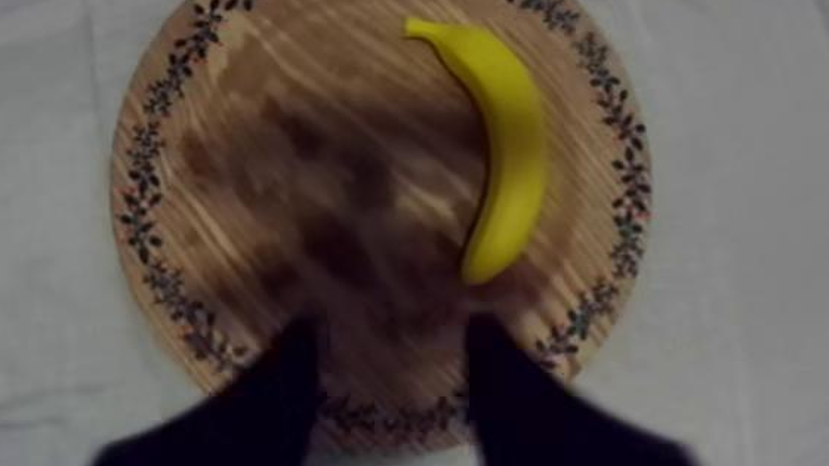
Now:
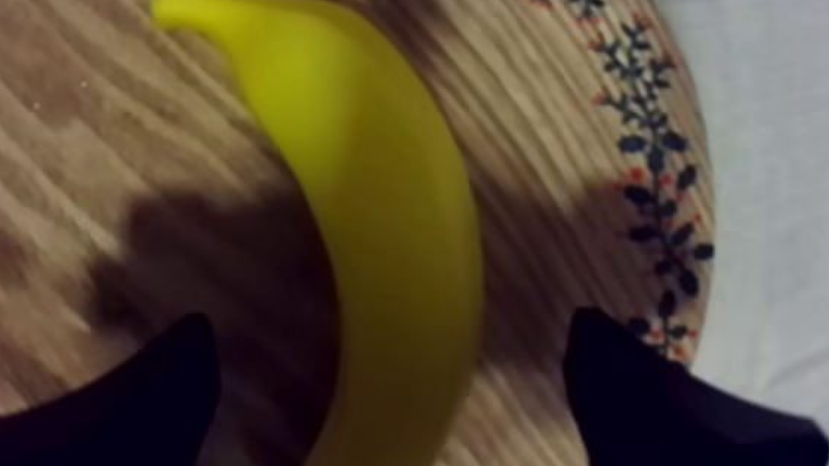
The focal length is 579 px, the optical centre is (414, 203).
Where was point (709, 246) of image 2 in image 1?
[641, 125]
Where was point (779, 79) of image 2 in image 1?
[661, 59]
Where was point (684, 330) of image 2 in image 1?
[642, 167]
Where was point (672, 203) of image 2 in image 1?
[619, 108]
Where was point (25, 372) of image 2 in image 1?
[306, 211]
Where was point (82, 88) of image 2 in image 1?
[360, 63]
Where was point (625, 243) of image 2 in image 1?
[602, 125]
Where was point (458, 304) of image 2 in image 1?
[540, 121]
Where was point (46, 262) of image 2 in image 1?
[334, 144]
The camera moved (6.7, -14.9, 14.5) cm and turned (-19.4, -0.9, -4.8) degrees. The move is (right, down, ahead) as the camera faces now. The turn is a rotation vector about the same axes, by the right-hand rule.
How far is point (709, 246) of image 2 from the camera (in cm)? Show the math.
Same point in image 1: (641, 125)
Lens distortion: too large to triangulate
Depth by eye ≈ 14.1 cm
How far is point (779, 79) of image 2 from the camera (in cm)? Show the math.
Same point in image 1: (661, 59)
Lens distortion: too large to triangulate
Depth by eye ≈ 14.4 cm
